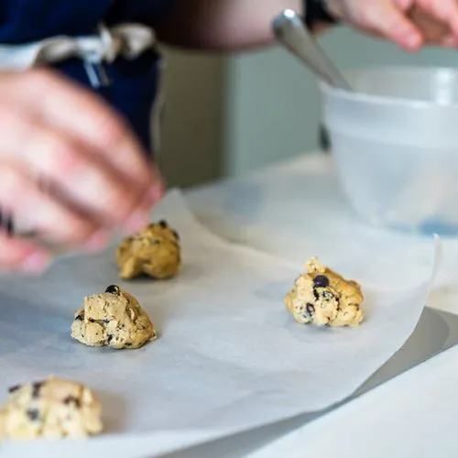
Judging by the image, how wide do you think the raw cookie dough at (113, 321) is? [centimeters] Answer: 4.1 cm
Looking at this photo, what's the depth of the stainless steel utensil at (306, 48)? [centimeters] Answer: 96.5 cm
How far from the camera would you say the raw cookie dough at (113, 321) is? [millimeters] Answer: 714 mm
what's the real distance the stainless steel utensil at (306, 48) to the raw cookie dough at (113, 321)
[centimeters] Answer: 32.9 cm
